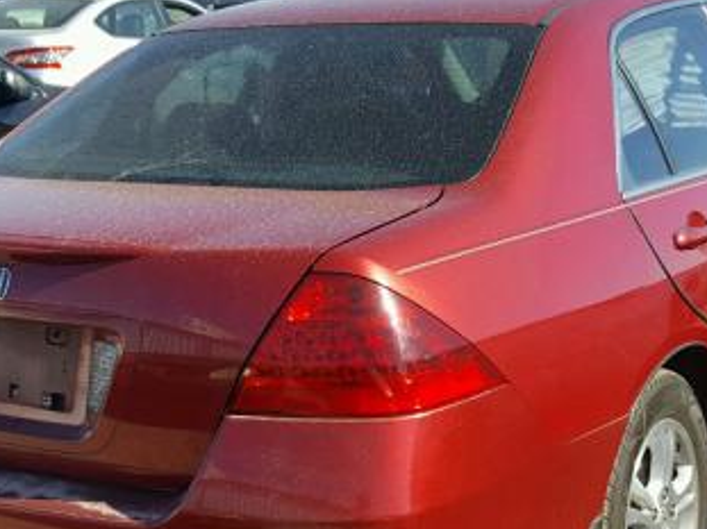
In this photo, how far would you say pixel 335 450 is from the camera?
7.94 ft

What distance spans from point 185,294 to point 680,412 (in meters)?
1.34

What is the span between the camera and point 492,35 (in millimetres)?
3357

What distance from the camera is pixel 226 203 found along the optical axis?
9.48ft

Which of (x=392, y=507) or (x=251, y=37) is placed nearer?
(x=392, y=507)

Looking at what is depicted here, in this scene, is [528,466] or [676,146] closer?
[528,466]

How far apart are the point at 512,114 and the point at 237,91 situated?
78cm

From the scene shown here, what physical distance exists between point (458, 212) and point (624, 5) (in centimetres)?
114

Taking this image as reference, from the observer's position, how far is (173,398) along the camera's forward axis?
254 centimetres

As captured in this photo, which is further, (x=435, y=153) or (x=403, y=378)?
(x=435, y=153)

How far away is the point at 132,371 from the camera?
257 cm

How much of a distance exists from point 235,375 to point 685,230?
1309mm

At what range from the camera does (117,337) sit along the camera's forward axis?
8.49 feet

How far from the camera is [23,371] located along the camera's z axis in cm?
272

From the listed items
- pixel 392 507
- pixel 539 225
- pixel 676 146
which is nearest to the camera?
pixel 392 507

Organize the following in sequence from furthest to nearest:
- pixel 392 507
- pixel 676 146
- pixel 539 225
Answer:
1. pixel 676 146
2. pixel 539 225
3. pixel 392 507

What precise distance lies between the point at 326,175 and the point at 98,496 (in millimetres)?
850

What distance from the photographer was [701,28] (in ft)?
13.0

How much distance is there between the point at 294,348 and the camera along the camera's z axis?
2.46m

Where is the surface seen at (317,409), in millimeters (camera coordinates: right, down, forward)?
(-64, 255, 2436)

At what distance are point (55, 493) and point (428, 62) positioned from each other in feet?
4.47

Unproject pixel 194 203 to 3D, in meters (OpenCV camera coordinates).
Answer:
(-0.33, -0.13, 2.91)

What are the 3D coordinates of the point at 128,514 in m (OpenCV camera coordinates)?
(-0.41, 0.46, 2.56)
